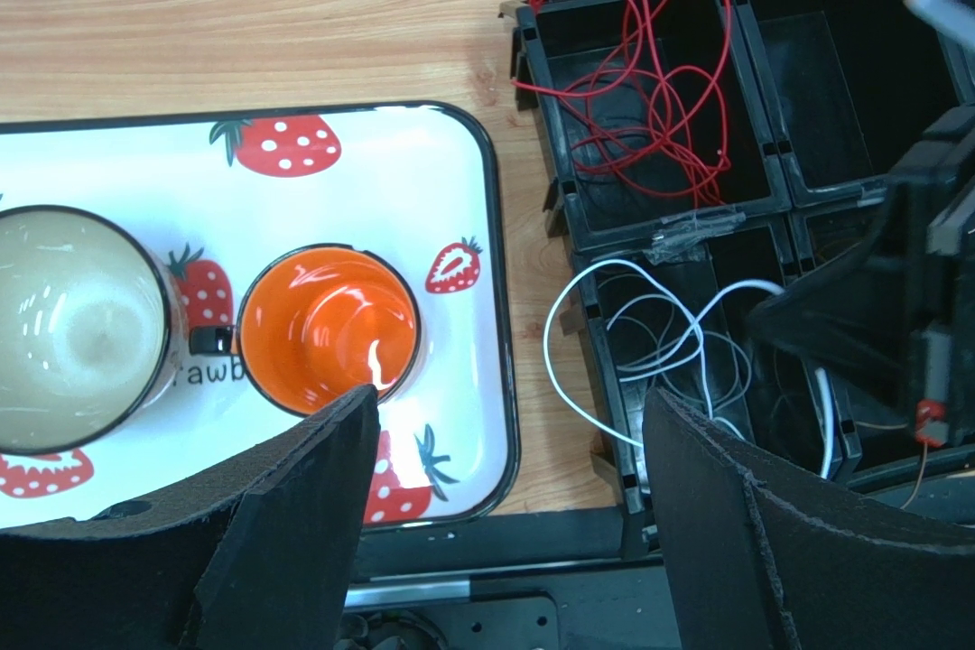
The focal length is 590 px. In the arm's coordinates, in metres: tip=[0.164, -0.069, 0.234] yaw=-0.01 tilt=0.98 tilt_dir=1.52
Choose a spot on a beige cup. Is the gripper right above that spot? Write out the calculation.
Beige cup: at (43, 325)
Spot straight below the gripper: (493, 398)
Error right in the image ≈ -0.263 m
Error up in the image ≈ 0.039 m
Image right, in the arm's axes = (cos(yaw), sin(yaw)) = (cos(-0.01), sin(-0.01)) = (1.000, -0.010)
Image up, in the arm's axes = (-sin(yaw), cos(yaw)) = (0.010, 1.000)
Move = error right · image right + error up · image up = -0.263 · (1.000, -0.010) + 0.039 · (0.010, 1.000) = (-0.263, 0.042) m
New position = tip + move = (0.164, -0.069) + (-0.263, 0.042) = (-0.099, -0.027) m
Distance to move = √((-0.263)² + 0.042²) = 0.266 m
Lined up (within 0.02 m)? 0.266 ≥ 0.02, so no
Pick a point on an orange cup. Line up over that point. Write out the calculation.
Orange cup: at (329, 325)
Spot straight below the gripper: (493, 398)
Error right in the image ≈ -0.101 m
Error up in the image ≈ 0.044 m
Image right, in the arm's axes = (cos(yaw), sin(yaw)) = (cos(-0.01), sin(-0.01)) = (1.000, -0.010)
Image up, in the arm's axes = (-sin(yaw), cos(yaw)) = (0.010, 1.000)
Move = error right · image right + error up · image up = -0.101 · (1.000, -0.010) + 0.044 · (0.010, 1.000) = (-0.101, 0.045) m
New position = tip + move = (0.164, -0.069) + (-0.101, 0.045) = (0.063, -0.024) m
Distance to move = √((-0.101)² + 0.045²) = 0.111 m
Already lined up (within 0.02 m)? 0.111 ≥ 0.02, so no
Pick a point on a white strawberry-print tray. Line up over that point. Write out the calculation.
White strawberry-print tray: at (469, 176)
Spot straight below the gripper: (493, 398)
Error right in the image ≈ -0.017 m
Error up in the image ≈ 0.143 m
Image right, in the arm's axes = (cos(yaw), sin(yaw)) = (cos(-0.01), sin(-0.01)) = (1.000, -0.010)
Image up, in the arm's axes = (-sin(yaw), cos(yaw)) = (0.010, 1.000)
Move = error right · image right + error up · image up = -0.017 · (1.000, -0.010) + 0.143 · (0.010, 1.000) = (-0.016, 0.143) m
New position = tip + move = (0.164, -0.069) + (-0.016, 0.143) = (0.148, 0.074) m
Distance to move = √((-0.016)² + 0.143²) = 0.144 m
Already lined up (within 0.02 m)? 0.144 ≥ 0.02, so no
